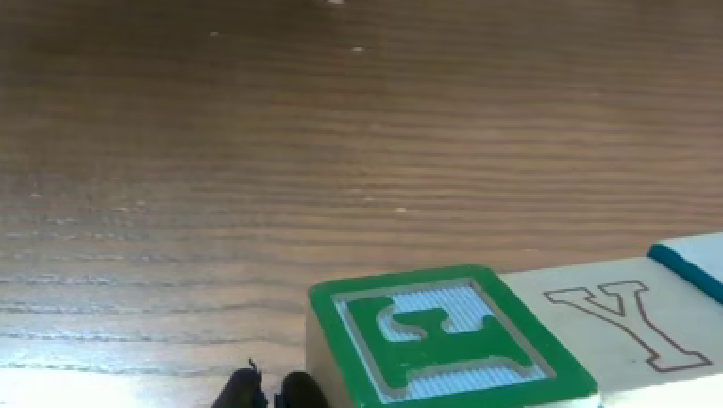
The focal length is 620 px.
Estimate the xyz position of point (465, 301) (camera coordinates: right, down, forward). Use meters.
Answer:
(0.015, 0.015, 0.096)

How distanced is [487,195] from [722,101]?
0.132 meters

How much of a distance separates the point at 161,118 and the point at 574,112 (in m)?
0.163

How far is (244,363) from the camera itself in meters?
0.200

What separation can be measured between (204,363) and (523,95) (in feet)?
0.504

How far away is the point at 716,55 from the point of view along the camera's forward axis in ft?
0.955

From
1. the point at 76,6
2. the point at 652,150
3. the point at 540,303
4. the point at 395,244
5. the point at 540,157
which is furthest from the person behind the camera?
the point at 652,150

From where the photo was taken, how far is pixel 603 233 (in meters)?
0.267

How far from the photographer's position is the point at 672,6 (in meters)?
0.277

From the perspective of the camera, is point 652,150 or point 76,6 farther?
point 652,150

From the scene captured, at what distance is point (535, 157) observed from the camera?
0.248 m

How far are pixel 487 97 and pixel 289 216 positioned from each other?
0.293 ft

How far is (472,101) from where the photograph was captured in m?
0.233

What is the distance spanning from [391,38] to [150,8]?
0.274 ft

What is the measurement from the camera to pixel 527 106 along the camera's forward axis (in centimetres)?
24.5

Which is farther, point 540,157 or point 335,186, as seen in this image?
point 540,157

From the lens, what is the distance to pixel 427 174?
0.227 metres

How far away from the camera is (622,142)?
0.268 meters

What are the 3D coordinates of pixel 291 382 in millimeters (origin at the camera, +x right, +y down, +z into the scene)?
(-10, 26, 88)

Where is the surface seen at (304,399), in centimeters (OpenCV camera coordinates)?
(-0.8, 2.6, 8.1)

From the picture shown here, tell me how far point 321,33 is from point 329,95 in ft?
0.068

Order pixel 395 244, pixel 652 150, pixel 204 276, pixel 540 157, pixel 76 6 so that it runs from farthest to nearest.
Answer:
pixel 652 150 → pixel 540 157 → pixel 395 244 → pixel 204 276 → pixel 76 6
